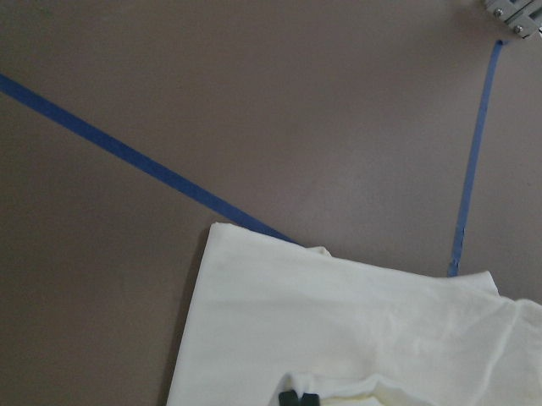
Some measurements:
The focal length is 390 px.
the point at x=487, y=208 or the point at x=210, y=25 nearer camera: The point at x=210, y=25
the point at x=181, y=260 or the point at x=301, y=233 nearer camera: The point at x=181, y=260
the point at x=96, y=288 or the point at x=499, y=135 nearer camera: The point at x=96, y=288
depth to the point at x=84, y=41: 0.27m
